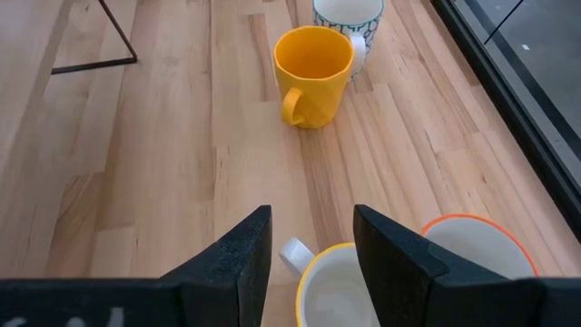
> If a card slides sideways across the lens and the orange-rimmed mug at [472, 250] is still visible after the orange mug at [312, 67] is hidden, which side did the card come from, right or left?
left
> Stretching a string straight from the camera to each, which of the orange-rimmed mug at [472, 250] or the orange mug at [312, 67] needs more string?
the orange mug
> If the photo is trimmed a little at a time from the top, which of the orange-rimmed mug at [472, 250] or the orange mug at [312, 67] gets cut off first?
the orange mug
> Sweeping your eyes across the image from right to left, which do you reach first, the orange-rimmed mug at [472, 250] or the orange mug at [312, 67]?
the orange-rimmed mug
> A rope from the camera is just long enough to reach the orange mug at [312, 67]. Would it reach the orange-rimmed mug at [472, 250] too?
yes
